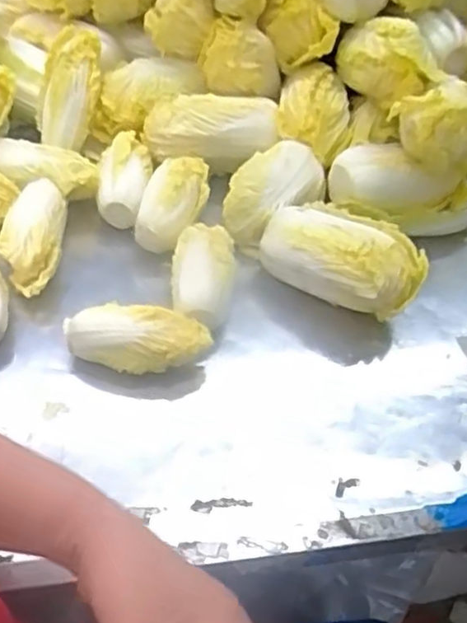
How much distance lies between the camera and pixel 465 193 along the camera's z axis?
0.712 meters

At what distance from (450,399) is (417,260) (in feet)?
0.396

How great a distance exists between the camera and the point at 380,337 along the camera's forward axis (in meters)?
0.612

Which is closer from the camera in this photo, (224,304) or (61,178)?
(224,304)

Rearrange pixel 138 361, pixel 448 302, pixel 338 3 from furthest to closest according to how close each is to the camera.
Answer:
pixel 338 3 > pixel 448 302 > pixel 138 361

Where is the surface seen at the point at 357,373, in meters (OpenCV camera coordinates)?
(0.108, 0.058, 0.588)

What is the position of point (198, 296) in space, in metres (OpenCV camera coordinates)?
(-0.031, -0.009, 0.575)

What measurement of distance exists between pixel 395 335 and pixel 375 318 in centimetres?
2.5

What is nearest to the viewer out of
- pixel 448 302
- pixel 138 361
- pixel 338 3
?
pixel 138 361

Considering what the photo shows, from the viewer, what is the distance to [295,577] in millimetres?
822

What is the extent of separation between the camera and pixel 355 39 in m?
0.706

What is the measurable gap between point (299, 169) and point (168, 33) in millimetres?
192

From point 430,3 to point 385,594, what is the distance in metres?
0.665

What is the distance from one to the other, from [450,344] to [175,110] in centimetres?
34.1

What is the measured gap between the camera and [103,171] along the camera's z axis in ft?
2.141

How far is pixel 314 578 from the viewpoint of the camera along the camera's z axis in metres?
0.822

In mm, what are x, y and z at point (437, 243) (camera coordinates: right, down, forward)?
(199, -60, 692)

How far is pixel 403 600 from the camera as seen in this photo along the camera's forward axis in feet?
2.738

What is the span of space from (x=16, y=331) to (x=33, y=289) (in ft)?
0.137

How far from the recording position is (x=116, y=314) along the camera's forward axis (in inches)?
21.24

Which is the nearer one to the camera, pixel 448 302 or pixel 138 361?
pixel 138 361

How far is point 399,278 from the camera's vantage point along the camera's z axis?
58.0 centimetres
